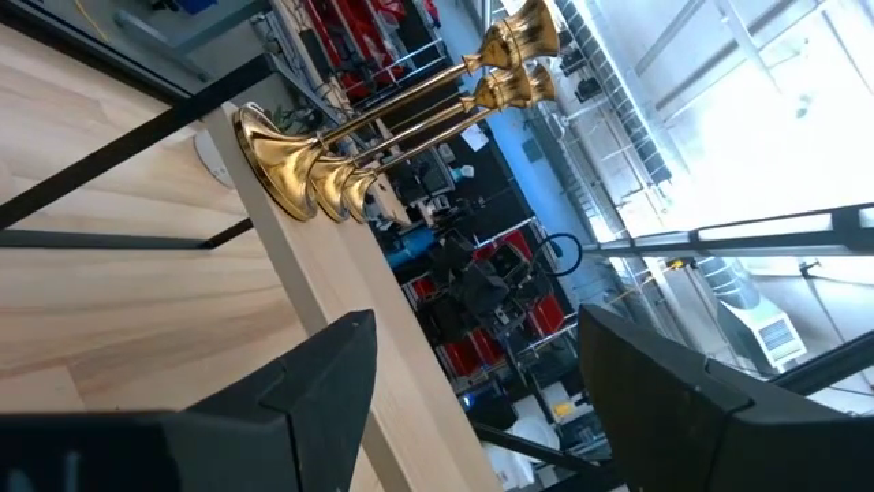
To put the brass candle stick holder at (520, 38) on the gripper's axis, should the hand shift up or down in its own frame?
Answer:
Up.
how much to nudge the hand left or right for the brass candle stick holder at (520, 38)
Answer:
Right: 30 millimetres.
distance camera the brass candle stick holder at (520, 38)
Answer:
221 millimetres.
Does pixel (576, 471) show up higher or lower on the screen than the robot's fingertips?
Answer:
Lower.
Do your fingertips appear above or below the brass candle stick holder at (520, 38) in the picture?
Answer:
Below.
